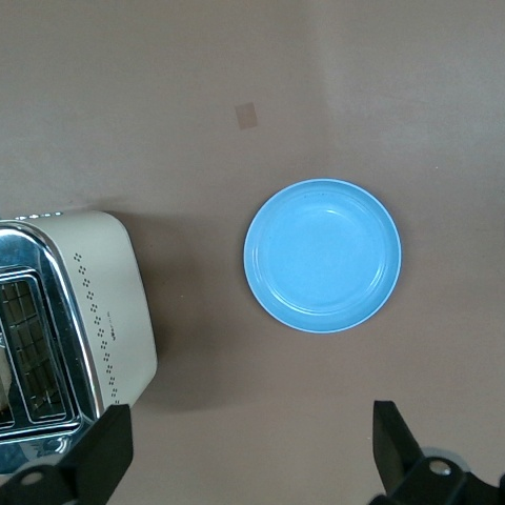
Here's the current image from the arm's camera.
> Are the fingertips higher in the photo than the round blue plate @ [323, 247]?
no
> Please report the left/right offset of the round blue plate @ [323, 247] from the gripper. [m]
right: 0.064
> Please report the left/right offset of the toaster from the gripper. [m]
left: 0.195
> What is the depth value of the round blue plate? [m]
0.530
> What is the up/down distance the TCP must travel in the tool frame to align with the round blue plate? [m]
up: 0.042
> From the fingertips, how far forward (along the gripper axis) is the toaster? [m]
0.204
